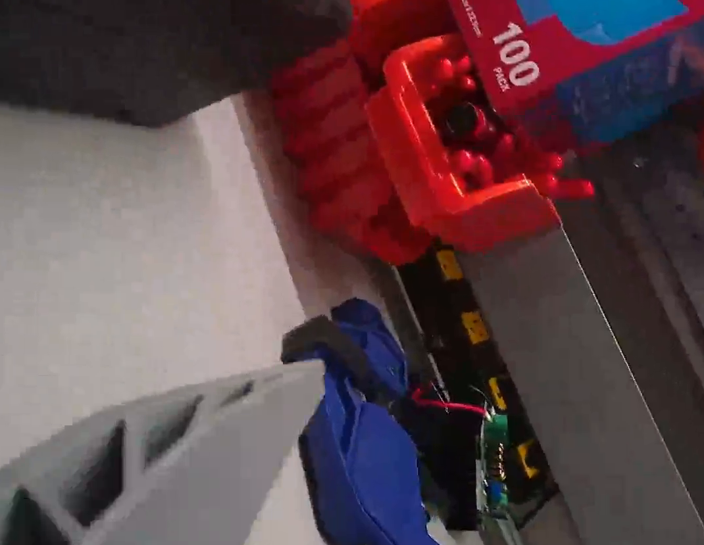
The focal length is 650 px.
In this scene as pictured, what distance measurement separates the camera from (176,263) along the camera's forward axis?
0.30 metres

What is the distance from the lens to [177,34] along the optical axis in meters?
0.24

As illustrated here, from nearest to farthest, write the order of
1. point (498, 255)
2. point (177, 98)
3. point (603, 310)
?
point (177, 98), point (603, 310), point (498, 255)

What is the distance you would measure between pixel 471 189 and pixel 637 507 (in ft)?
0.85

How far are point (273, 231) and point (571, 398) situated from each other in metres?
0.24

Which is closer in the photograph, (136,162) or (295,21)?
(295,21)

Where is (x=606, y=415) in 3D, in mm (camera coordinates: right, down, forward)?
(173, 106, 434)

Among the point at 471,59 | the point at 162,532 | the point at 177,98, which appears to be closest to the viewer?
the point at 162,532

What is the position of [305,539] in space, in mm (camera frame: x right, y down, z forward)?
(-22, 116, 292)

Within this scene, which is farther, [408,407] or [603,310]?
[603,310]

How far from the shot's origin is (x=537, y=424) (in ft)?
1.49

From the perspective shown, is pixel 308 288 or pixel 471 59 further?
pixel 308 288

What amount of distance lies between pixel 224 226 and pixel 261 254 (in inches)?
1.32

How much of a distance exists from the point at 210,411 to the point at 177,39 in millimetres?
187

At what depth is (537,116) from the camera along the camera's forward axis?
1.165 feet

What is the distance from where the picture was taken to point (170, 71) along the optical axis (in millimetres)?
268

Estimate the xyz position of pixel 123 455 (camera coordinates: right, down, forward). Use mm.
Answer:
(-28, 22, 84)

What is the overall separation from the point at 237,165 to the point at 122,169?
4.34 inches

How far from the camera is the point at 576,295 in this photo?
449mm

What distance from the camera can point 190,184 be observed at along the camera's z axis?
1.110 feet

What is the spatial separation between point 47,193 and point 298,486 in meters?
0.16

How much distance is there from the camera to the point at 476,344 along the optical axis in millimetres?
590

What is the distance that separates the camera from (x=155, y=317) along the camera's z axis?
0.27 metres
